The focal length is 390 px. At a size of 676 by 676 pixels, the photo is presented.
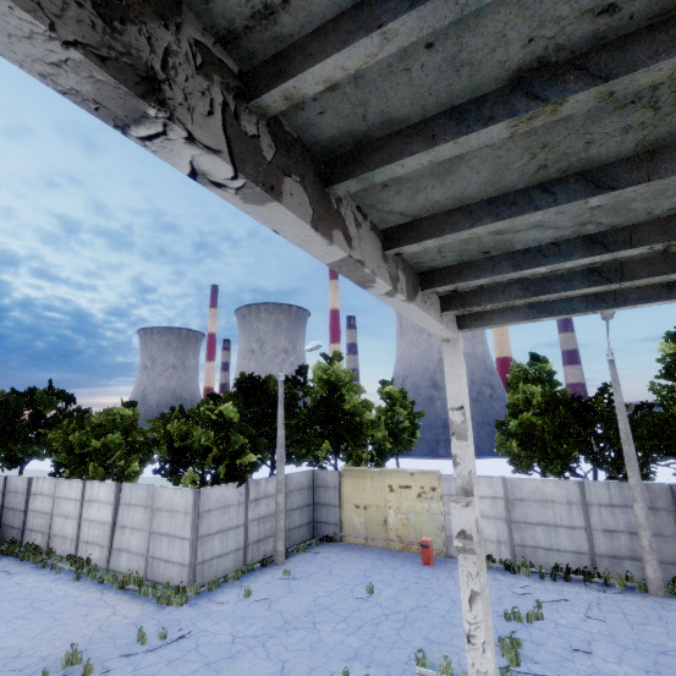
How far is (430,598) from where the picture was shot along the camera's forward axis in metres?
14.5

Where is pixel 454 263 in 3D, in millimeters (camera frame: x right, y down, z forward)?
(1580, -1021, 5316)

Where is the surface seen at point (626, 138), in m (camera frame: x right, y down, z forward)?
(2.38, -1.64, 3.21)

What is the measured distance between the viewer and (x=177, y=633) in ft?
40.1

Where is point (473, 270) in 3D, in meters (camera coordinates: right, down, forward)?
(1.80, -0.90, 5.18)

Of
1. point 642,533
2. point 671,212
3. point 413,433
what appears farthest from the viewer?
point 413,433

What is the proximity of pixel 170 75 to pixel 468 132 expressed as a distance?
2.00 meters

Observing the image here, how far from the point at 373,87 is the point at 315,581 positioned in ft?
58.9

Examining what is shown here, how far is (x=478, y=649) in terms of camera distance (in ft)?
19.5

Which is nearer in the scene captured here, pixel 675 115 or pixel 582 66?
pixel 582 66

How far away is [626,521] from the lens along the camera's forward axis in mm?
15734

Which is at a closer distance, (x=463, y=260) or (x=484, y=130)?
(x=484, y=130)

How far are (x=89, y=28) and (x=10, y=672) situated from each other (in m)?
15.4

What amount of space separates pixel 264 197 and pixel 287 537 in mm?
21407

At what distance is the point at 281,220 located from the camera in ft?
9.92

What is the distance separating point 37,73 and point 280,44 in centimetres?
143

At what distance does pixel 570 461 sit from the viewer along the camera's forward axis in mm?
19397

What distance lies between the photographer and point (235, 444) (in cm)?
1988

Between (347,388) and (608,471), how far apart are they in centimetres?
1588

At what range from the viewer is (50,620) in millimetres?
13309

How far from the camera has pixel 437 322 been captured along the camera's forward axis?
240 inches

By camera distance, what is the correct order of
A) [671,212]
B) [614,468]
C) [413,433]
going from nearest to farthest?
[671,212]
[614,468]
[413,433]

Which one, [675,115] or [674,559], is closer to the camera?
[675,115]
